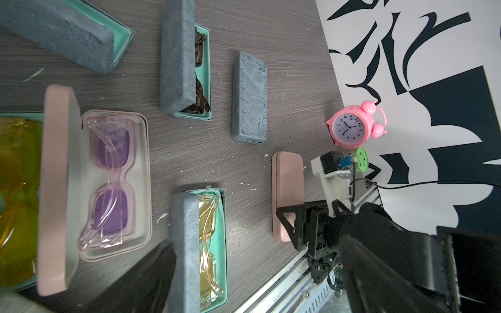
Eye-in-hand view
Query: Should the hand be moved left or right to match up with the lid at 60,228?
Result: Left
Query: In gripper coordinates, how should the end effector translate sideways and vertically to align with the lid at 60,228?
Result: 15.4 cm left / 2.6 cm down
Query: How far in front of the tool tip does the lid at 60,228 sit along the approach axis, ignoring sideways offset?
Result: 3.5 cm
